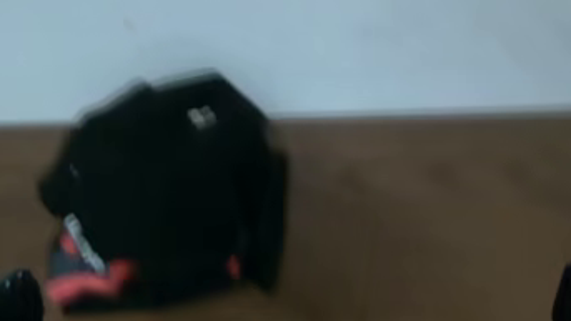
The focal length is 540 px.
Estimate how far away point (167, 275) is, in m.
0.536
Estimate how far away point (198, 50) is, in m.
0.669
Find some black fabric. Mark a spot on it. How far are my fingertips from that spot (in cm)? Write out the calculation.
Where the fingertips would meet: pixel (281, 291), depth ≈ 9.5 cm
Black fabric: pixel (167, 177), depth ≈ 52.1 cm
Forward = object depth − fingertip depth = 52.1 − 9.5 = 42.6 cm
Right of the fingertips ≈ -11.4 cm
Down from the fingertips ≈ 4.0 cm
Total distance = √(forward² + right² + down²) = √(42.6² + (-11.4)² + 4.0²) = 44.3 cm
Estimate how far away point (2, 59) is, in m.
0.683
